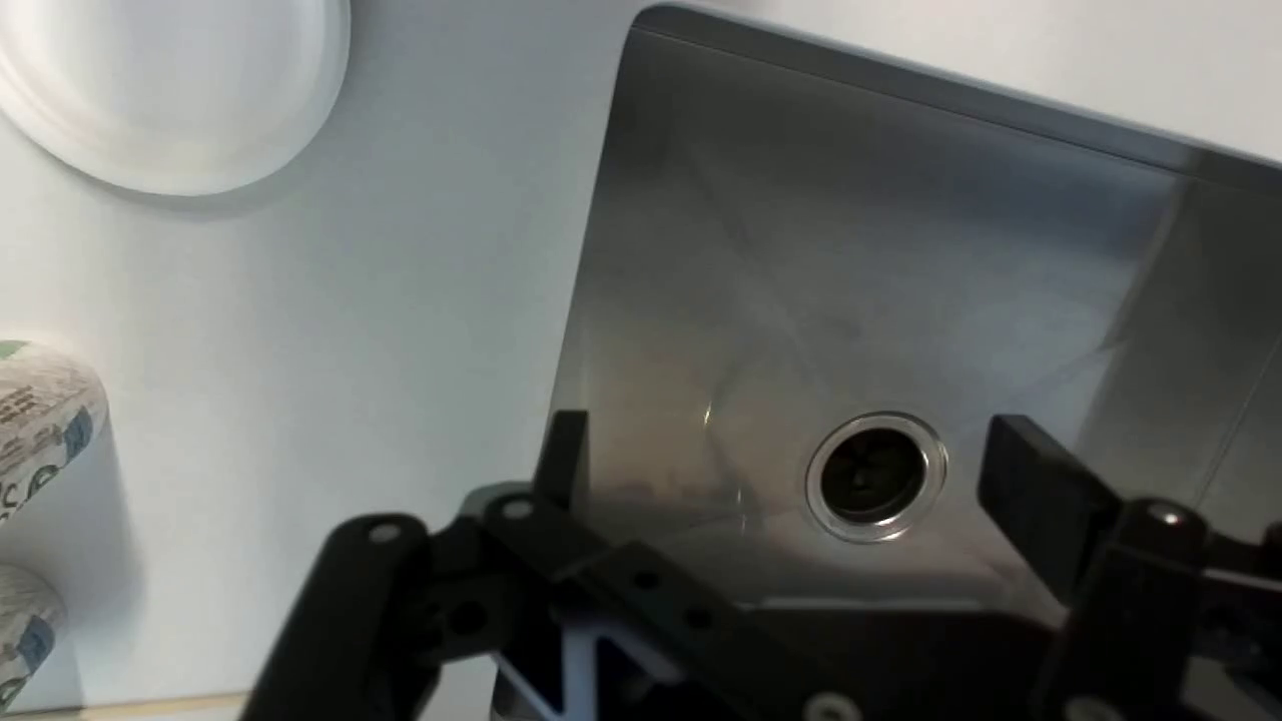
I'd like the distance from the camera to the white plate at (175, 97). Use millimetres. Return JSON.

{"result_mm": 307}

